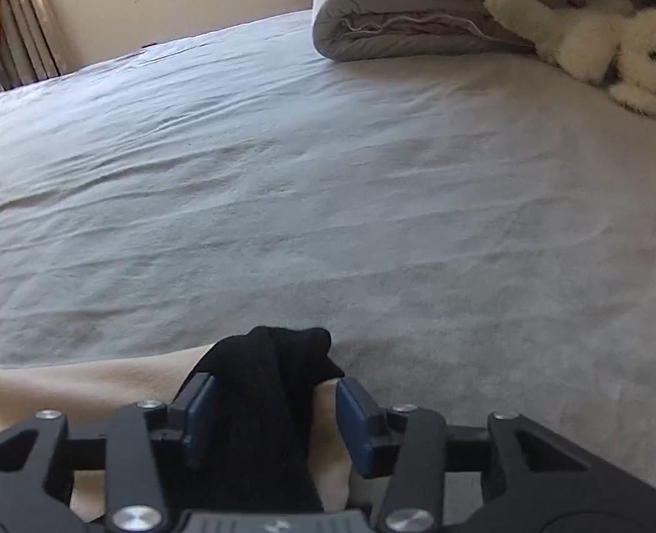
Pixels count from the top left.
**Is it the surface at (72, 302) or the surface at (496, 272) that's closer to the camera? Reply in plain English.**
Looking at the surface at (72, 302) and the surface at (496, 272), what sits nearer the lens is the surface at (496, 272).

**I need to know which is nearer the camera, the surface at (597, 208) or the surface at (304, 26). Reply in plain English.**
Between the surface at (597, 208) and the surface at (304, 26), the one more in the foreground is the surface at (597, 208).

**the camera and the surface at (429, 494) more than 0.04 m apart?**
Yes.

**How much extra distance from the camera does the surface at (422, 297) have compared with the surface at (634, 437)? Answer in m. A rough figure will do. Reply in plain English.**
The surface at (422, 297) is more remote from the camera than the surface at (634, 437) by 0.10 m.

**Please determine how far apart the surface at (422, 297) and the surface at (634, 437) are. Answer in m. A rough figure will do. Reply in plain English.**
The surface at (422, 297) and the surface at (634, 437) are 0.14 m apart.

